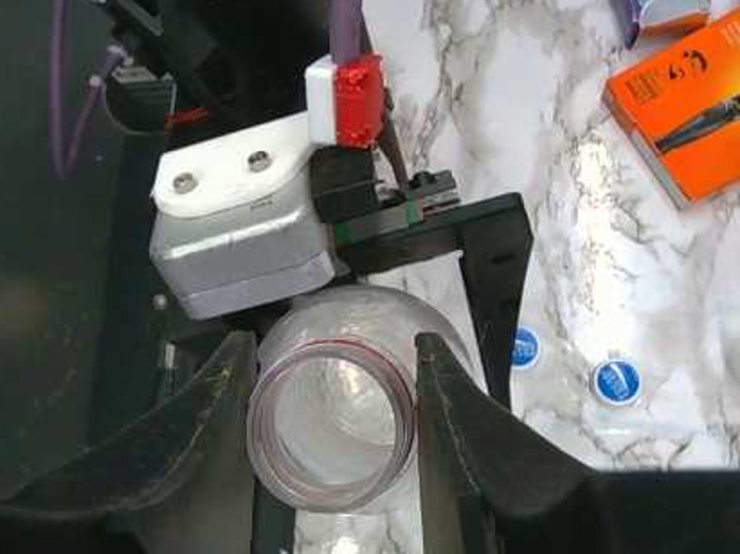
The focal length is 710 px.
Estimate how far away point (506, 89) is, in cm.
51.1
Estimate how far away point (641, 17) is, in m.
0.461
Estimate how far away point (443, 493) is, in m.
0.093
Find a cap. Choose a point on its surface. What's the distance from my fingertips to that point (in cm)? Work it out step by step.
Where the fingertips would meet: pixel (341, 349), depth ≈ 14.9 cm
Cap: pixel (614, 382), depth ≈ 43.2 cm
Forward = object depth − fingertip depth = 43.2 − 14.9 = 28.3 cm
Right of the fingertips ≈ 15.6 cm
Down from the fingertips ≈ 5.8 cm
Straight-line distance = √(forward² + right² + down²) = √(28.3² + 15.6² + 5.8²) = 32.8 cm
